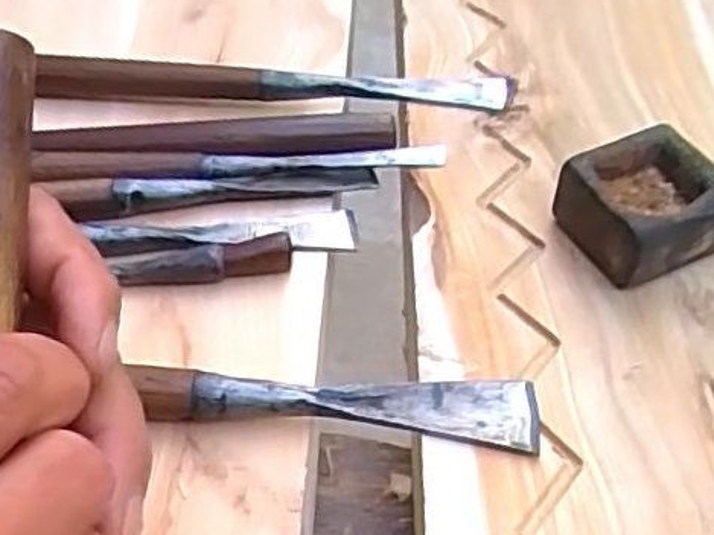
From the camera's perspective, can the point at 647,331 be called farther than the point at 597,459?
Yes

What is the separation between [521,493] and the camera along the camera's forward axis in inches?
10.30

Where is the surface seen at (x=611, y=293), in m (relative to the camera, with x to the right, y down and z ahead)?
(0.089, 0.009, 0.311)

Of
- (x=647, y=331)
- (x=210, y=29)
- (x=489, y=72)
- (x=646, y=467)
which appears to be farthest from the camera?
(x=210, y=29)

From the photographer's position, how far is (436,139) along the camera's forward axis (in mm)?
368

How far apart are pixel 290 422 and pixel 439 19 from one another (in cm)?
22.9

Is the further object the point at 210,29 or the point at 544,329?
the point at 210,29

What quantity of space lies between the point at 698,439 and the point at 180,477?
0.522ft

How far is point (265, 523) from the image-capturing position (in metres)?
0.264

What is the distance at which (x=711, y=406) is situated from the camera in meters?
0.280

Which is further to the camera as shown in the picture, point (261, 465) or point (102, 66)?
point (102, 66)

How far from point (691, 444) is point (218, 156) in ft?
0.665

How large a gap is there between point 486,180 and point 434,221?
0.032m

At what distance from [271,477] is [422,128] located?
16.8 centimetres

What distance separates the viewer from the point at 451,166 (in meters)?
0.358

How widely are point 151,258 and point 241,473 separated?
0.094 meters

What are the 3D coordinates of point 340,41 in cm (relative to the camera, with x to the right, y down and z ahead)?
(-0.8, -10.8, 43.0)

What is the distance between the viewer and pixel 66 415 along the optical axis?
18.6cm

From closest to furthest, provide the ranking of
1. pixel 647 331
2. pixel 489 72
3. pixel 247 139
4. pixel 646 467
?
pixel 646 467 → pixel 647 331 → pixel 247 139 → pixel 489 72

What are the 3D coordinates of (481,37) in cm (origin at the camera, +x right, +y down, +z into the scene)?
(5.8, -10.6, 41.5)

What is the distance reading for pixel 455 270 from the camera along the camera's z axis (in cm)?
32.0

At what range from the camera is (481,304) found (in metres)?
0.310

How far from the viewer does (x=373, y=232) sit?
117.2 centimetres
